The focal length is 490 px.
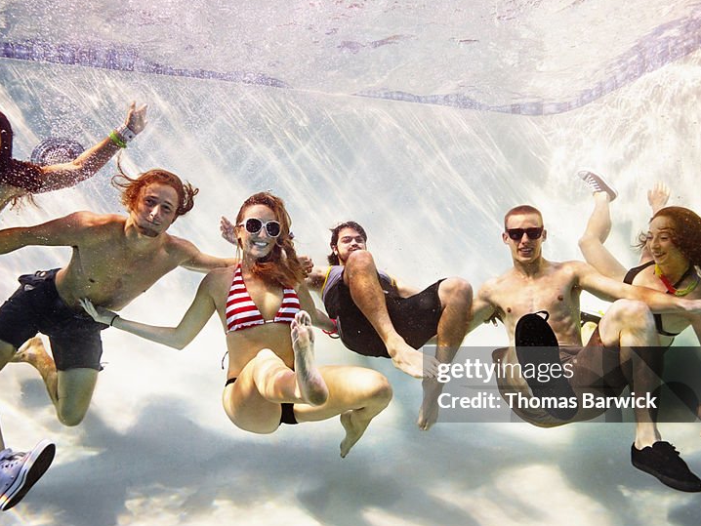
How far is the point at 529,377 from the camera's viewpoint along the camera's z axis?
4.53 m

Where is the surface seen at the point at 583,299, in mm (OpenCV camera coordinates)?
(3634, 565, 7923)

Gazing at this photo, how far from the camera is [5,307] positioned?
453cm

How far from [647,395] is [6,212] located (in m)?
8.76

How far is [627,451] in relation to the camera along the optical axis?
20.9ft

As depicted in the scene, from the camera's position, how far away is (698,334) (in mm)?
4984

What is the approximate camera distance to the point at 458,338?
467 cm

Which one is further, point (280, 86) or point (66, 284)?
point (280, 86)

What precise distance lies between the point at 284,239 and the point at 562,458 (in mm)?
4608

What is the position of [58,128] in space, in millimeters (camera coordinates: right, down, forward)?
(-5095, -2343, 8258)

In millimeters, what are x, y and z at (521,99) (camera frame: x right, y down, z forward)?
(3399, -3280, 9984)

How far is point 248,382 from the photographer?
3604mm

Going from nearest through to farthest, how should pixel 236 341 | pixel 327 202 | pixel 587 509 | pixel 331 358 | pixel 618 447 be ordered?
pixel 236 341 < pixel 587 509 < pixel 618 447 < pixel 331 358 < pixel 327 202

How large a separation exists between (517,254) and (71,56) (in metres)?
7.34

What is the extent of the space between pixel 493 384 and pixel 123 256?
443 centimetres

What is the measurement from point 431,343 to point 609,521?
8.79 ft

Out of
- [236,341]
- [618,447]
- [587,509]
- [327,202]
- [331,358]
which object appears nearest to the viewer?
[236,341]

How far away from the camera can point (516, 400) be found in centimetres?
486

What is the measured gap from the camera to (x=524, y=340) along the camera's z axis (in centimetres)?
446

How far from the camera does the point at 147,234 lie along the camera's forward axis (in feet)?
13.8

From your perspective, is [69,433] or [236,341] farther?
[69,433]

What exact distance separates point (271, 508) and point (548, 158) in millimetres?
8662

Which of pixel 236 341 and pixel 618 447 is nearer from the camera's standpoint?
pixel 236 341
